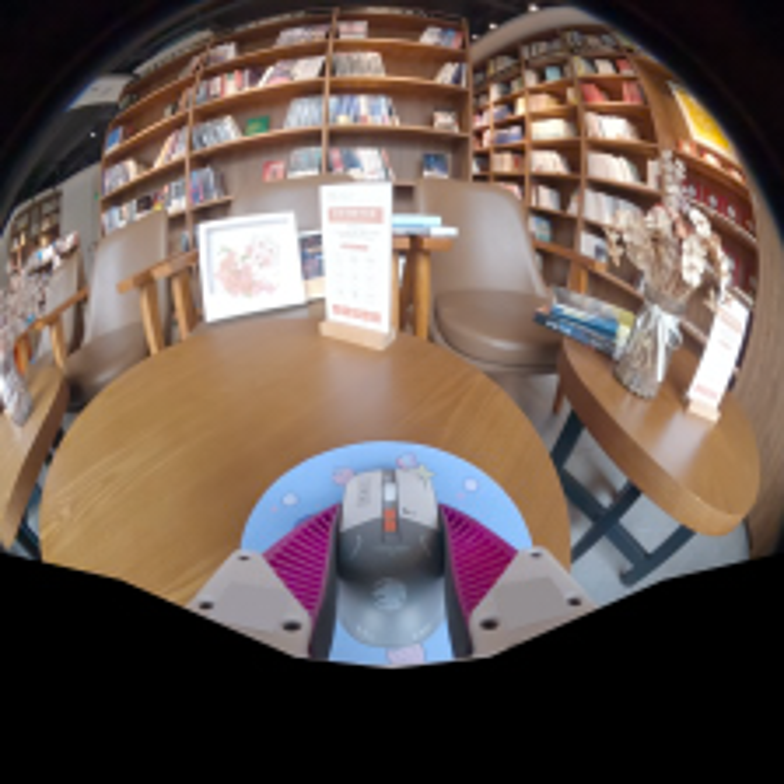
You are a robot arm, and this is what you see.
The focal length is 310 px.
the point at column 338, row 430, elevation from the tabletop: 0.0 centimetres
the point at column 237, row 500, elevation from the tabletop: 0.0 centimetres
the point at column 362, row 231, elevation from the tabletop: 15.3 centimetres
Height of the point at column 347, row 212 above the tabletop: 17.6 centimetres
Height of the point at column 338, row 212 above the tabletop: 17.7 centimetres
